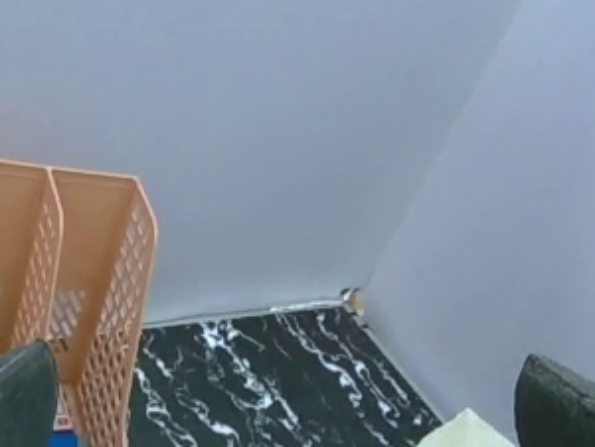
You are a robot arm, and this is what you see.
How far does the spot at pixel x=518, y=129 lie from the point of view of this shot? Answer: The spot at pixel x=518, y=129 sits about 100.9 cm away.
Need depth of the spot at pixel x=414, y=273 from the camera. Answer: Roughly 115.0 cm.
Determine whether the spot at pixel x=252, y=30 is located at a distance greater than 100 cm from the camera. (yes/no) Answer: No.
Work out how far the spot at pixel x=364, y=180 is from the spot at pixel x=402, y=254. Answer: approx 15.5 cm
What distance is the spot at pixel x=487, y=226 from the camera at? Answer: Maybe 104.1 cm.
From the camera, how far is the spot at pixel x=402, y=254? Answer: Around 117.2 cm.
